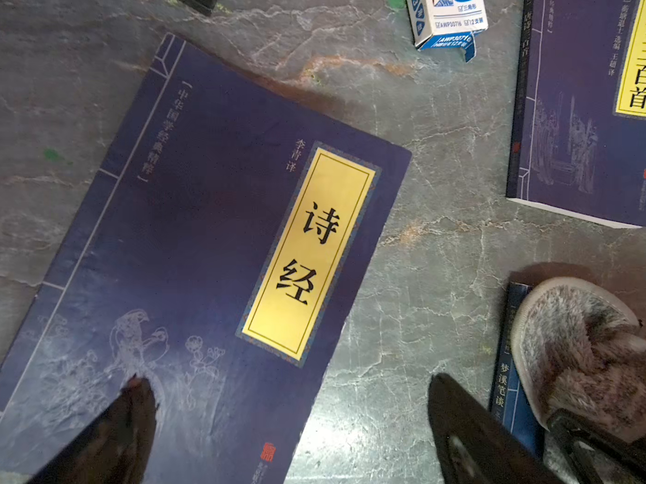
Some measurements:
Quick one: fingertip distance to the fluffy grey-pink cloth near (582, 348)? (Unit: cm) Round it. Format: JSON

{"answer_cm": 24}

